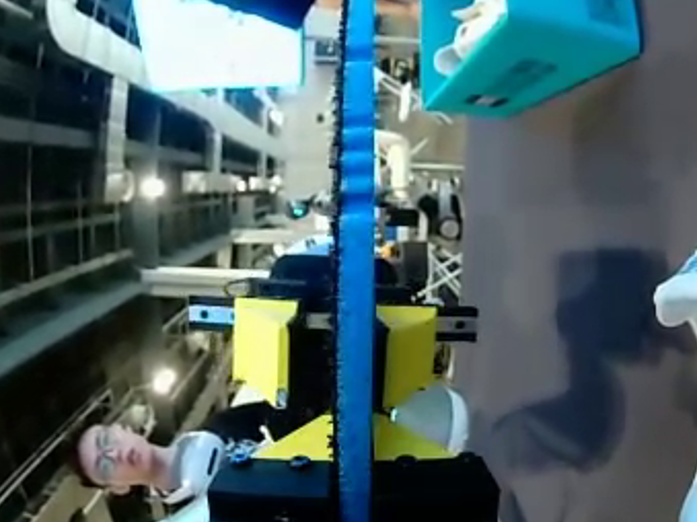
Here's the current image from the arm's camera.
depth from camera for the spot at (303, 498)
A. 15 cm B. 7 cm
B. 7 cm
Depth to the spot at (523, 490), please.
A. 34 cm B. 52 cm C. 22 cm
B. 52 cm
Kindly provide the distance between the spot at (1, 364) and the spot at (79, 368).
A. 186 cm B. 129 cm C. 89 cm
B. 129 cm
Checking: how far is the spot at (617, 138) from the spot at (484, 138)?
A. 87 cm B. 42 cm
B. 42 cm
